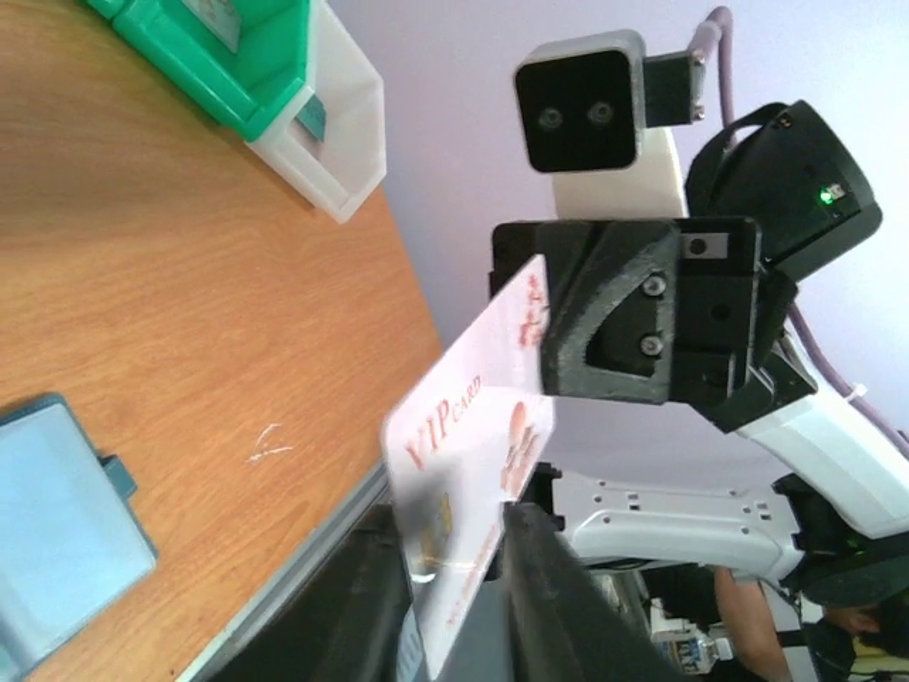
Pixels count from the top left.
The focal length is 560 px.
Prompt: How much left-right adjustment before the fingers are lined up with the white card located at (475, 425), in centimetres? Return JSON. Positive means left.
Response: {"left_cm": -0.4}

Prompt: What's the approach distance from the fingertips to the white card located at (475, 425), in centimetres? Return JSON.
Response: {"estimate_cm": 2.2}

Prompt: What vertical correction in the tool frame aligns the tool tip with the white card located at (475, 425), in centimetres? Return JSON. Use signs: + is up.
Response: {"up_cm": 0.7}

